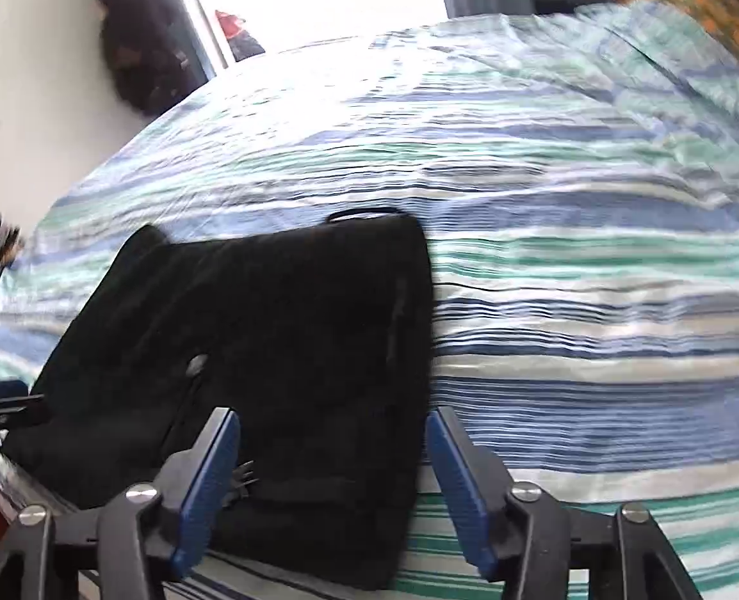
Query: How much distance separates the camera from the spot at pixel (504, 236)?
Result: 30 cm.
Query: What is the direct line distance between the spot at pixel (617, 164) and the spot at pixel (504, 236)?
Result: 19 cm.
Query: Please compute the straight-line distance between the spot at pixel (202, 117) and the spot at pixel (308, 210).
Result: 78 cm.
